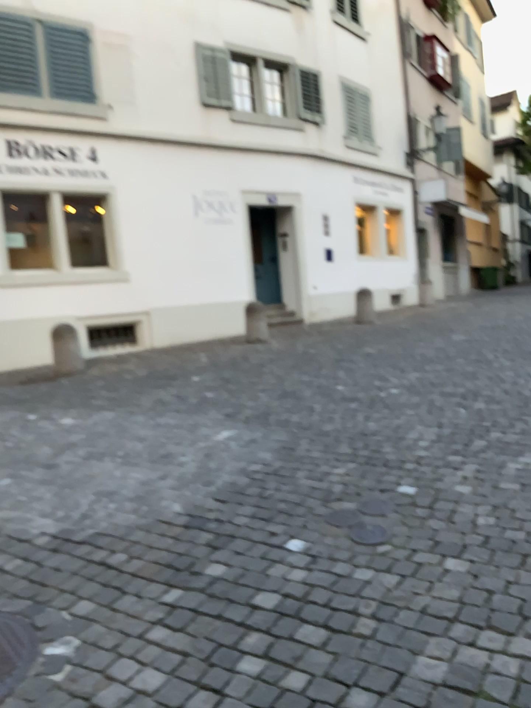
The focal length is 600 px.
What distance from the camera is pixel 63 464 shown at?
3996 mm

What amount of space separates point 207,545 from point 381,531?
80cm

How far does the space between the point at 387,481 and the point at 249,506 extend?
768mm

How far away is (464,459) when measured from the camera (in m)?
3.45

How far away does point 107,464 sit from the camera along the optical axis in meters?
3.92

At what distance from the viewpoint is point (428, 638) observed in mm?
1979

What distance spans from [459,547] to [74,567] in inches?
66.7

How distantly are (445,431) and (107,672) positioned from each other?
8.64ft

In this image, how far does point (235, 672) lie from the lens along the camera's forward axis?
194 cm

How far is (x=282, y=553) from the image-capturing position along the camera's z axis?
262 centimetres

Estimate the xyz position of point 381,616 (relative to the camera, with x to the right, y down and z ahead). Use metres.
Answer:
(0.42, 0.96, 2.12)

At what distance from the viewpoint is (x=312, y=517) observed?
2928 mm

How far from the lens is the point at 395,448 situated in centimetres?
372

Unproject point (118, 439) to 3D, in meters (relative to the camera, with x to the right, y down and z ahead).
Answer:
(-1.07, 0.69, 4.41)

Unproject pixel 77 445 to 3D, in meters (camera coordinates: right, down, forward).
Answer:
(-1.36, 0.72, 4.36)

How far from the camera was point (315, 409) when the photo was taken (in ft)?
15.5

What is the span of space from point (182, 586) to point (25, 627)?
0.61 m
